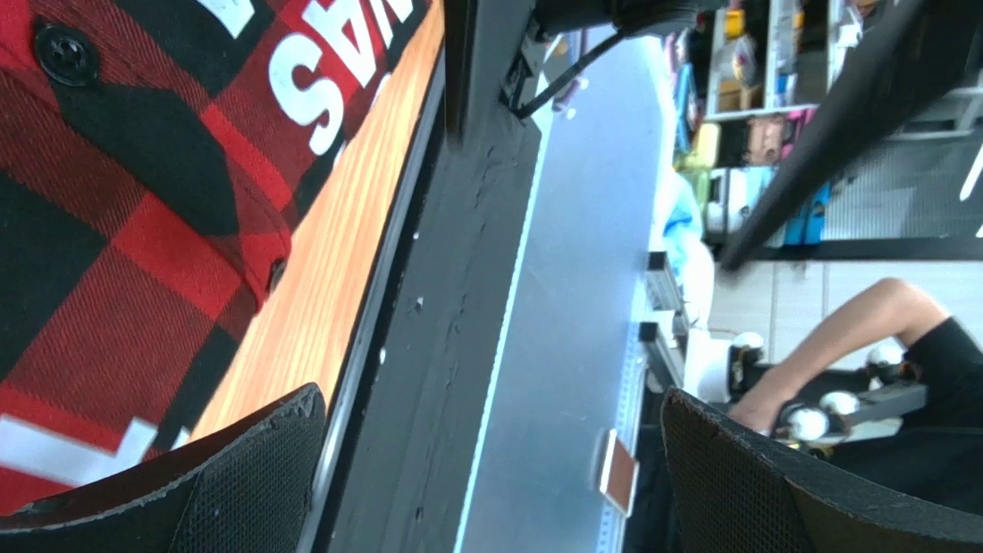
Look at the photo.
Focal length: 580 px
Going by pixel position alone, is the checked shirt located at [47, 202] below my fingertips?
no

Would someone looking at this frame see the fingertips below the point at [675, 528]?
no

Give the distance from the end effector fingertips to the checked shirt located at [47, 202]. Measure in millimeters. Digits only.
113

